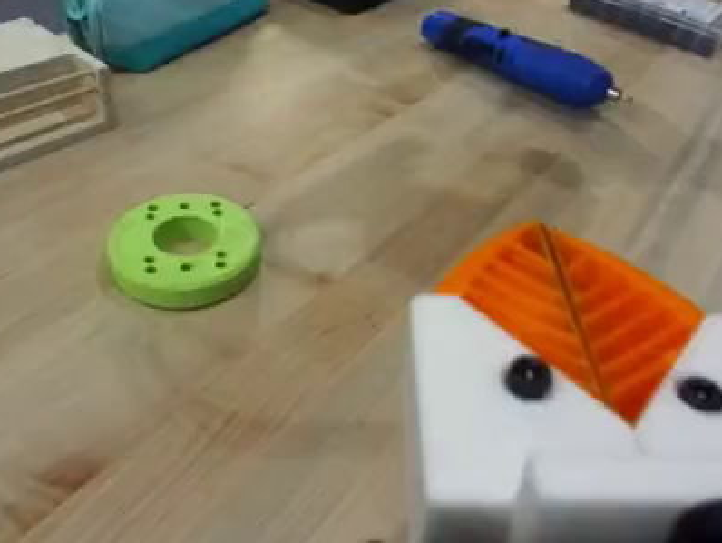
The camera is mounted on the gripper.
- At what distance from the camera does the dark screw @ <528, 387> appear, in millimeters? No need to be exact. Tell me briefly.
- Roughly 113 mm from the viewpoint.
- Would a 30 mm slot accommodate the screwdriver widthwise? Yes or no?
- no
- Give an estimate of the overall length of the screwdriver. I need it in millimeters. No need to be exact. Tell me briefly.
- 210 mm or so.
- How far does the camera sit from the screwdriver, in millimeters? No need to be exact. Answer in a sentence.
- It's 616 mm away.
